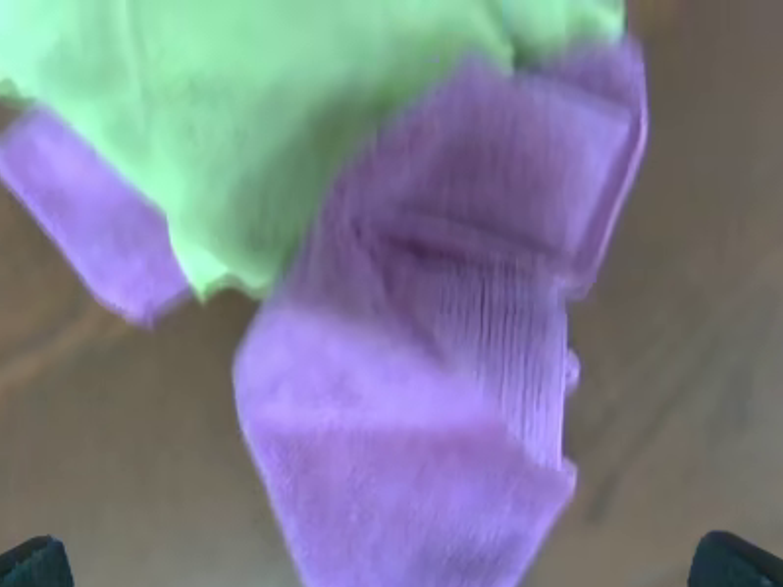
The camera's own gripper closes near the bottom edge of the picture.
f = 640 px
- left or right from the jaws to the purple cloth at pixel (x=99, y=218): left
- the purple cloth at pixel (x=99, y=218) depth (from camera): 11 inches
